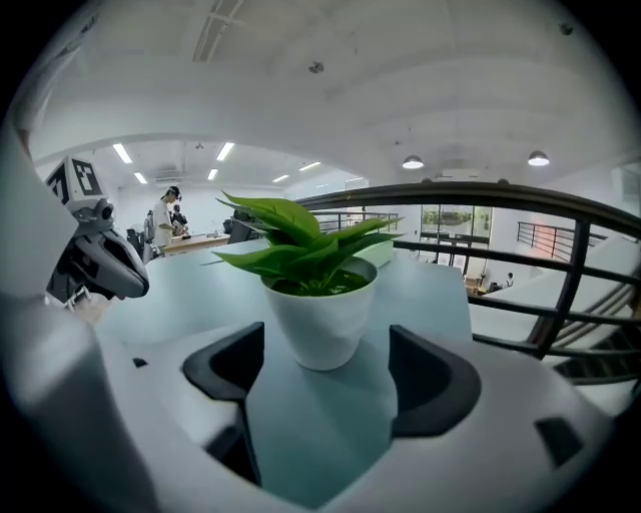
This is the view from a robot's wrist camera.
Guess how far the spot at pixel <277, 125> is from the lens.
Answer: About 209.0cm.
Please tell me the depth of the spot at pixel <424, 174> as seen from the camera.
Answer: About 511.9cm.
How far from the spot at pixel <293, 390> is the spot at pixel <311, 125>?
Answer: About 368.2cm.
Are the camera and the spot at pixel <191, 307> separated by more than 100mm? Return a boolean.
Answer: True
